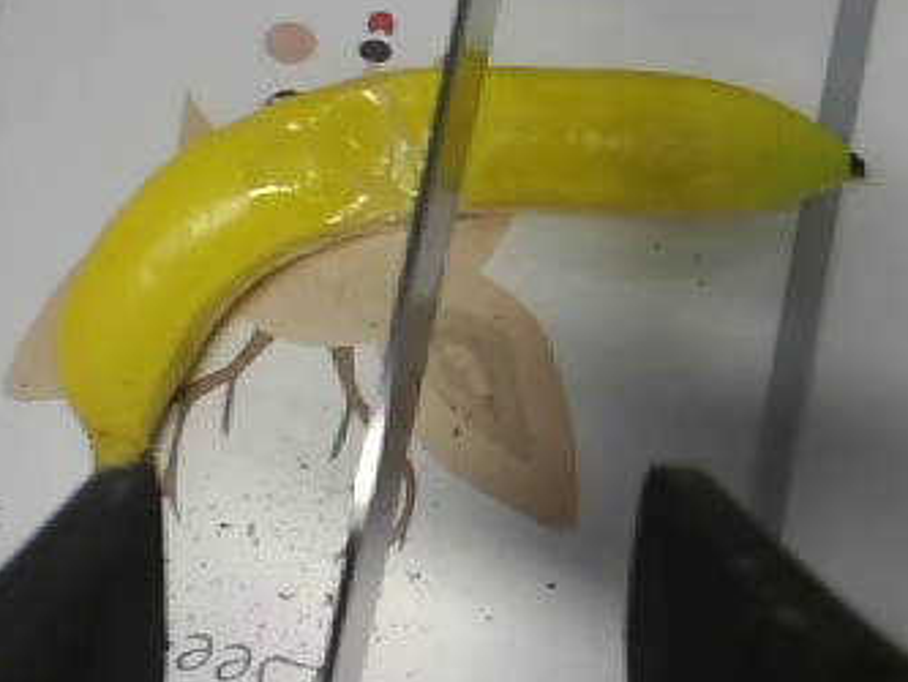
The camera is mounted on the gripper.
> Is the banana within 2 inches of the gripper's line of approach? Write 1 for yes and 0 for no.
1
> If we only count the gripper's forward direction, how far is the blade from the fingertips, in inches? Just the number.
6.5
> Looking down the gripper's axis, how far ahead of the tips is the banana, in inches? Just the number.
6.8
